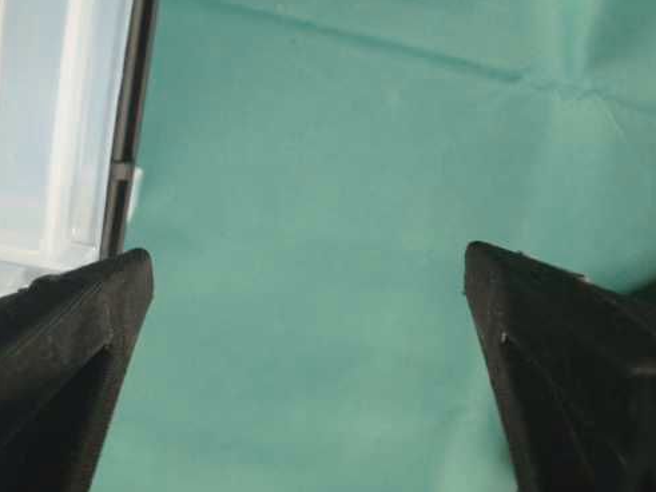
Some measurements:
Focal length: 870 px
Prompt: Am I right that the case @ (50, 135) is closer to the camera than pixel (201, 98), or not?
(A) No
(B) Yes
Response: B

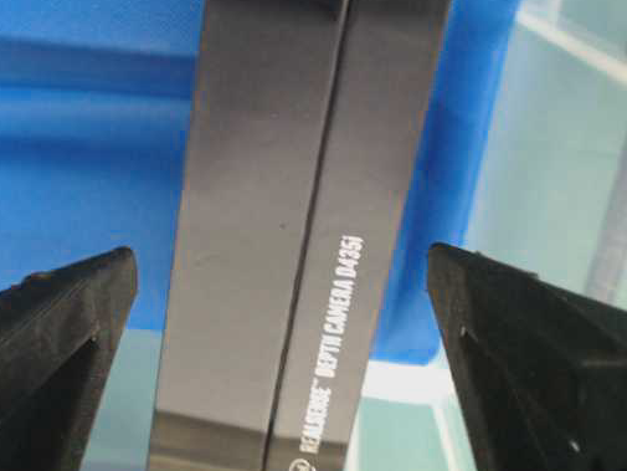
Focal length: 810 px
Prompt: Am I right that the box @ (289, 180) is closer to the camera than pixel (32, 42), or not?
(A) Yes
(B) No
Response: A

